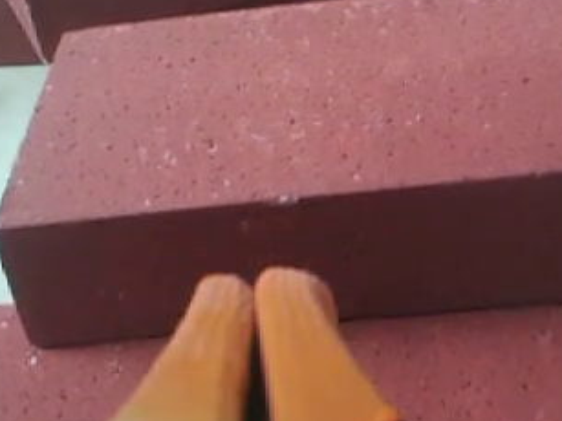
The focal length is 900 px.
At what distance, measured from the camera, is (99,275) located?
0.28 meters

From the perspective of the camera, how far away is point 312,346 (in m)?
0.10

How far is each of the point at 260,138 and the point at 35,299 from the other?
8.6 cm

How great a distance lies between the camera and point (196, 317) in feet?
0.34

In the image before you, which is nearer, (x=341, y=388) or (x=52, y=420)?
(x=341, y=388)

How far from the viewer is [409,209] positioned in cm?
26.3

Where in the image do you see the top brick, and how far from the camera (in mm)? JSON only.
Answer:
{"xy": [412, 121], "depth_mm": 281}

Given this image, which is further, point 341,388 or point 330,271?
point 330,271

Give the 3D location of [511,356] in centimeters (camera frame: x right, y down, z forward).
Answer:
(6.8, 4.2, 27.5)

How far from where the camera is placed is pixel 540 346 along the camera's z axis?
0.28 meters

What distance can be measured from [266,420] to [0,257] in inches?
7.60

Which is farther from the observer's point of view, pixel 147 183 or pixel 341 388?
pixel 147 183

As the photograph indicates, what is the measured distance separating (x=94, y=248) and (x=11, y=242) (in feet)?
0.08

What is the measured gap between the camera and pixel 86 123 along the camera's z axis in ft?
0.99

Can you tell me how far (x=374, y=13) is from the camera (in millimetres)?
336

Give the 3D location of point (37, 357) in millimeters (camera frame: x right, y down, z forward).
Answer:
(-78, 47, 296)

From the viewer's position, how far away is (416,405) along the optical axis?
0.27 meters

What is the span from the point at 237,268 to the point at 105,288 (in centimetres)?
4.1
